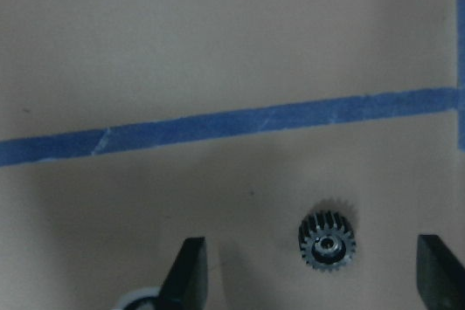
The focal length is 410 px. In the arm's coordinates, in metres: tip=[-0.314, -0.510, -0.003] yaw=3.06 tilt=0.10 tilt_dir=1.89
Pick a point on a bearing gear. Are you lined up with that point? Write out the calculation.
Bearing gear: at (327, 244)
Where the gripper would land: (309, 248)
Error right in the image ≈ 0.007 m
Error up in the image ≈ 0.001 m
Image right, in the arm's axes = (cos(yaw), sin(yaw)) = (cos(3.06), sin(3.06)) = (-0.997, 0.082)
Image up, in the arm's axes = (-sin(yaw), cos(yaw)) = (-0.082, -0.997)
Move = error right × image right + error up × image up = 0.007 × (-0.997, 0.082) + 0.001 × (-0.082, -0.997) = (-0.007, 0.000) m
Goal = tip + move = (-0.314, -0.510) + (-0.007, 0.000) = (-0.321, -0.510) m
Length of the move = √((-0.007)² + 0.000²) = 0.007 m
Lined up (within 0.02 m)? 0.007 < 0.02, so yes
